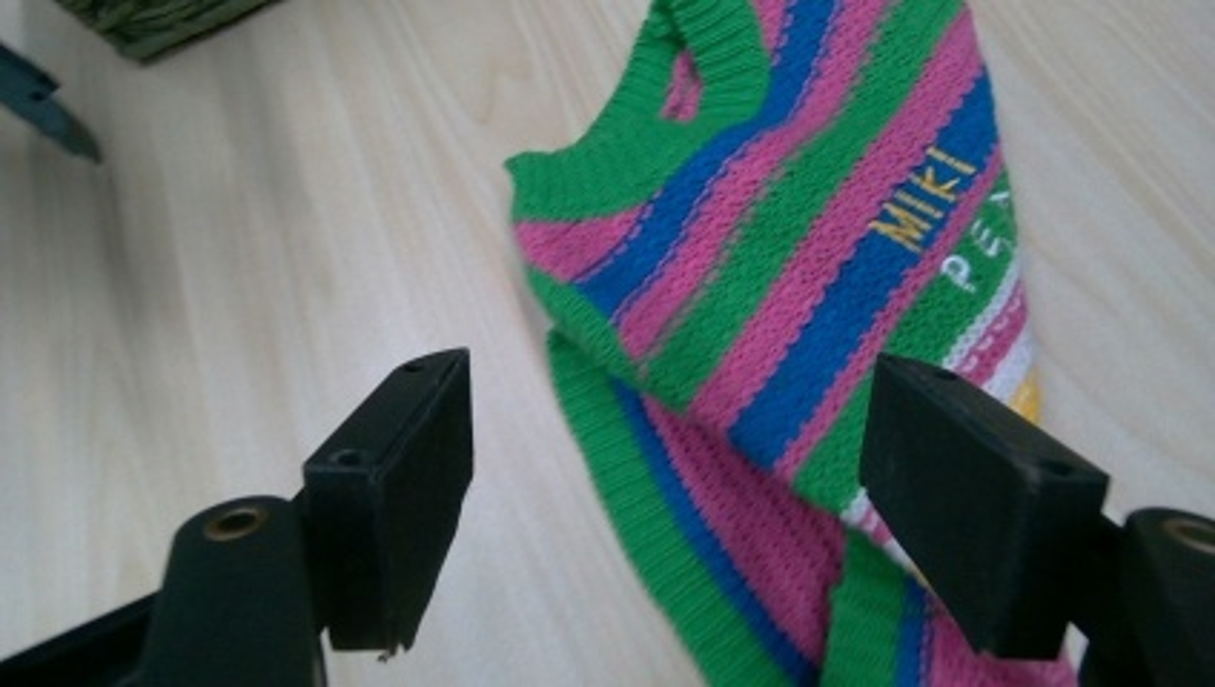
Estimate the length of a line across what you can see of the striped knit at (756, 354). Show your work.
Actual span ~ 13.3 cm
Edges: (557, 379), (1023, 322)
Apparent span = sqrt((1023 - 557)**2 + (379 - 322)**2) = 469 px
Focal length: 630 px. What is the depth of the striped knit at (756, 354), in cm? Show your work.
Distance = focal length * actual span / apparent span = 630 * 13.3 / 469 = 17.9 cm
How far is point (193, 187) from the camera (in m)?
0.248
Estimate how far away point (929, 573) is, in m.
0.085
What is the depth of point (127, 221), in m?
0.249
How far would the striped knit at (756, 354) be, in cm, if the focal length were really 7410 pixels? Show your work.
Distance = focal length * actual span / apparent span = 7410 * 13.3 / 469 = 210.1 cm
